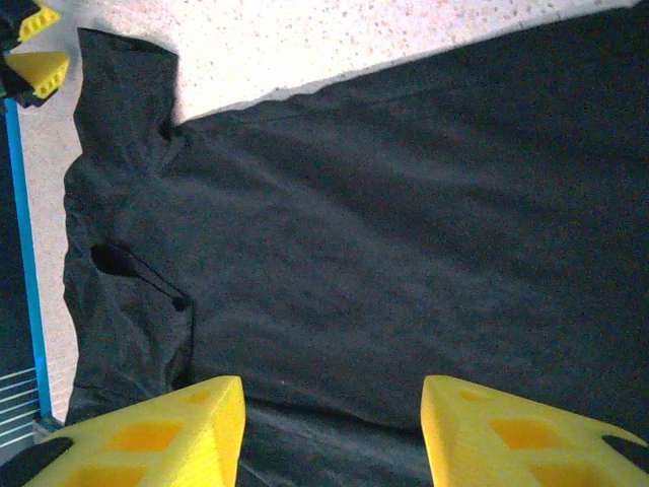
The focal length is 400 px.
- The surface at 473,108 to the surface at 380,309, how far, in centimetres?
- About 13.5 cm
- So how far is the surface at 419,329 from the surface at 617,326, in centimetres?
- About 10.2 cm
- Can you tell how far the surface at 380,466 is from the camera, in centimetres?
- About 27.5 cm
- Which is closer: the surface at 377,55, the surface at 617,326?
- The surface at 617,326
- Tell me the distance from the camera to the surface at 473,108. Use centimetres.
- About 22.0 cm
